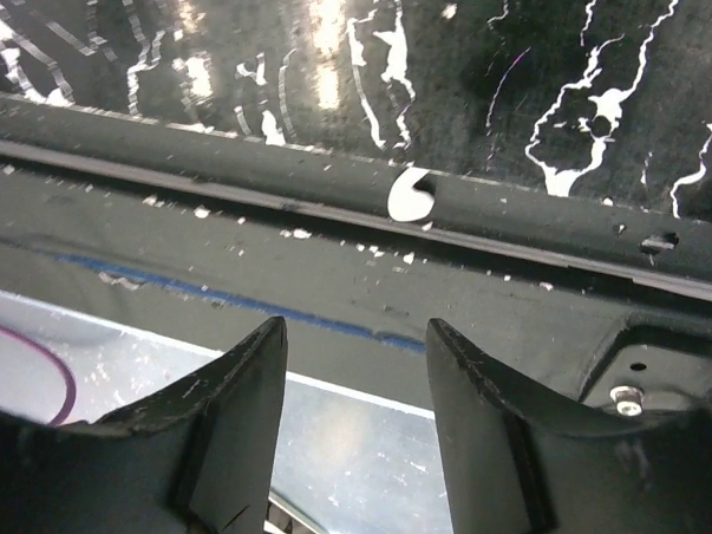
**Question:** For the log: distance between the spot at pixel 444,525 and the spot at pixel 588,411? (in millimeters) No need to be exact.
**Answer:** 392 mm

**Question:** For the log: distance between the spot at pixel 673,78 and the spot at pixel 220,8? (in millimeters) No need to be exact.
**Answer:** 137 mm

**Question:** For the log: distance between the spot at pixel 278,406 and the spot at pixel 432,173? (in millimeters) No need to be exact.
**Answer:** 96 mm

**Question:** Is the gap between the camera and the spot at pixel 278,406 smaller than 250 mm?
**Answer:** yes

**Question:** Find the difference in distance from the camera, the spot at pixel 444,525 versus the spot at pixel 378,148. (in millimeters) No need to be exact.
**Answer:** 240 mm

